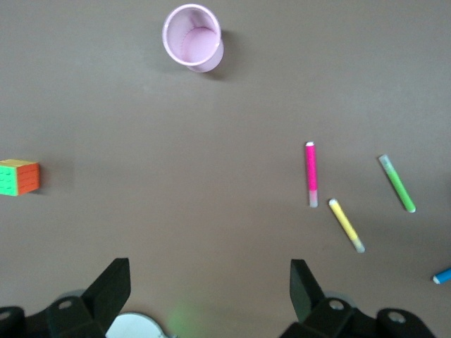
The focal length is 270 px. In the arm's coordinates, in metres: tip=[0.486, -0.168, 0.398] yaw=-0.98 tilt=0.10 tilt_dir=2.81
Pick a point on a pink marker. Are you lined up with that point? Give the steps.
Pink marker: pixel (311, 174)
Where the gripper would land: (239, 172)
Offset right in the image ≈ 0.143 m
Offset up in the image ≈ -0.004 m
Image right, in the arm's axes = (cos(yaw), sin(yaw)) = (cos(-0.98), sin(-0.98)) = (0.557, -0.830)
Image up, in the arm's axes = (-sin(yaw), cos(yaw)) = (0.830, 0.557)
Move = offset right × image right + offset up × image up = 0.143 × (0.557, -0.830) + (-0.004) × (0.830, 0.557) = (0.076, -0.121) m
New position = tip + move = (0.486, -0.168) + (0.076, -0.121) = (0.562, -0.289) m
Length of the move = √(0.076² + (-0.121)²) = 0.143 m
Lined up (within 0.02 m)? 0.143 ≥ 0.02, so no
